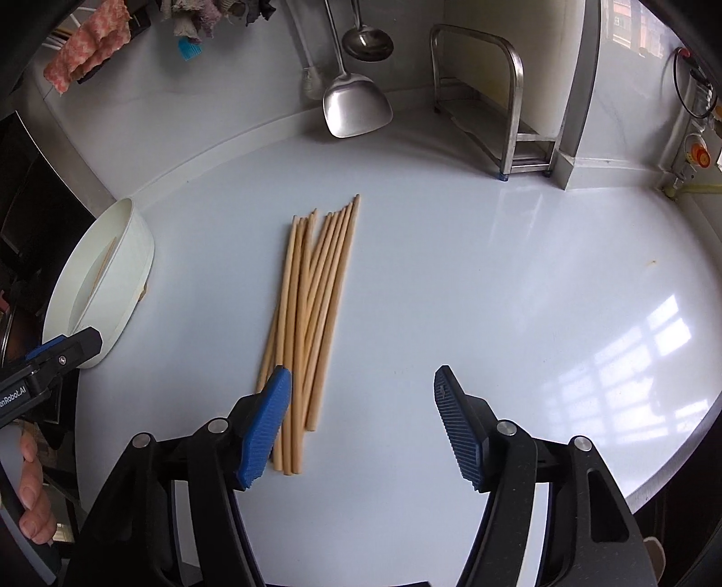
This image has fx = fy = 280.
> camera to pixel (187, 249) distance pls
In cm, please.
Maybe 30.9 cm.
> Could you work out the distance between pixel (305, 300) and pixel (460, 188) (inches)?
I get 7.9 in.
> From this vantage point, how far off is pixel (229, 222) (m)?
Looks like 0.312 m.
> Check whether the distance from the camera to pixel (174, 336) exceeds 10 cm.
yes
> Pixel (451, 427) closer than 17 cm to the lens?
yes
